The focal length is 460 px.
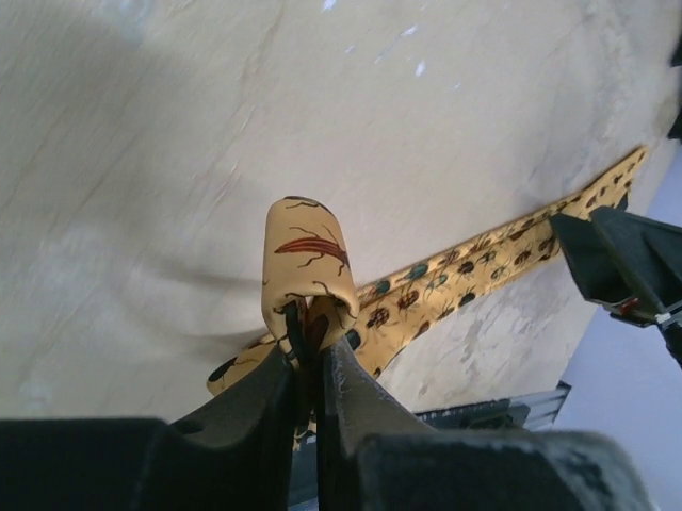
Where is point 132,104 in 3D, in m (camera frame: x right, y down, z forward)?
(-0.072, -0.052, 0.158)

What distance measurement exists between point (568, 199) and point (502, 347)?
0.561 ft

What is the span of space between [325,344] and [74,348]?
0.118m

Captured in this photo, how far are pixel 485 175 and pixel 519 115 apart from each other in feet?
0.167

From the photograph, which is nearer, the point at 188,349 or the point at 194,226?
the point at 194,226

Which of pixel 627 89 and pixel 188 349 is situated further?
pixel 627 89

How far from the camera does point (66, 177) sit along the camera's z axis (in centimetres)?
15.2

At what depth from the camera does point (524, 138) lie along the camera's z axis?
0.355m

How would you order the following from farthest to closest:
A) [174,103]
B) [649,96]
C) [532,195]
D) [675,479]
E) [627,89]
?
[675,479]
[649,96]
[627,89]
[532,195]
[174,103]

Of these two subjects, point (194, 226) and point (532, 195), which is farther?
point (532, 195)

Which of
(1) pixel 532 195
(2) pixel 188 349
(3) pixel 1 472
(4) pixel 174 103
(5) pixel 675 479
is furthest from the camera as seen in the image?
(5) pixel 675 479

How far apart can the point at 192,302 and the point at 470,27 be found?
8.44 inches

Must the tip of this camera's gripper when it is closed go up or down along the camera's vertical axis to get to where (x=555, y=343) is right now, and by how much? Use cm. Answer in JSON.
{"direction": "down", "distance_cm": 9.7}

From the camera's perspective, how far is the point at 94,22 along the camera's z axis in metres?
0.141

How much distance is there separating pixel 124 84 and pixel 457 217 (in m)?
0.239

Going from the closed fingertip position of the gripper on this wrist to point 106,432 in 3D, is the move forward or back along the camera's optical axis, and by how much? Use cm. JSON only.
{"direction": "back", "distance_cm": 11.4}

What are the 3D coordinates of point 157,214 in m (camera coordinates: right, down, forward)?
(-0.072, -0.016, 0.179)

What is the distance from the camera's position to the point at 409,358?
0.364 m

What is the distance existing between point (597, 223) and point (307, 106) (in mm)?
225

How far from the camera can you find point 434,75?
25.6cm

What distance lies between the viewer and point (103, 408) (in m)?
0.195

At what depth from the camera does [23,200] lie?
0.146 m

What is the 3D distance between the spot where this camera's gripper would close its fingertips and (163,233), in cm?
8.1

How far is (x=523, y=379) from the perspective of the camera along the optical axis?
1.975ft

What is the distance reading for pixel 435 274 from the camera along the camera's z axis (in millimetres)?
324

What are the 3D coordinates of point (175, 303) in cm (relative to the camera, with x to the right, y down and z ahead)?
(-7.2, 2.1, 19.9)

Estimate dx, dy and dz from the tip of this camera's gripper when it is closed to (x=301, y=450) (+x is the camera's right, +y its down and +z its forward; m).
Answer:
(-0.019, 0.105, 0.157)
